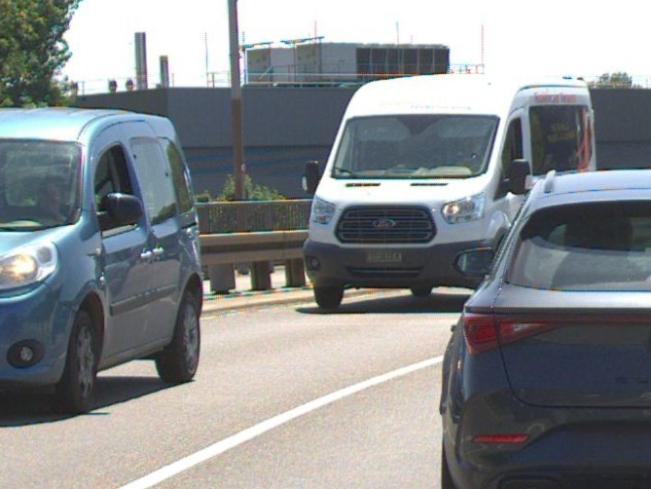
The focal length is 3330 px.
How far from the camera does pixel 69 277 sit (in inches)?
768

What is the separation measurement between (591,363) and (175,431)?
7180mm

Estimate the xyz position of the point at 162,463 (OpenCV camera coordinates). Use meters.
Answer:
(-0.81, 1.08, 16.63)

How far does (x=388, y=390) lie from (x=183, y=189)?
6.02 ft

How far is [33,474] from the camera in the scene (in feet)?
52.8

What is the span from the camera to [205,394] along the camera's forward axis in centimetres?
2097

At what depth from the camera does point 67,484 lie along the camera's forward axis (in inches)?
615

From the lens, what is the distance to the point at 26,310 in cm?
1912

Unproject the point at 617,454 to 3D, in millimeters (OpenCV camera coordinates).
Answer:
(975, 696, 11108)

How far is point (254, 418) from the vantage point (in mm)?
19200

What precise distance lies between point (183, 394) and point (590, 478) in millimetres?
9706

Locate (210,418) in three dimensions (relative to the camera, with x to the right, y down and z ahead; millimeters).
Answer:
(-661, 996, 19269)

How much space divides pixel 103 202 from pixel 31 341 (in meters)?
2.16

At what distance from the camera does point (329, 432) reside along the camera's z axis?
1829cm

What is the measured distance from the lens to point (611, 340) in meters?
11.5

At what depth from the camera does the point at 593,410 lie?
450 inches
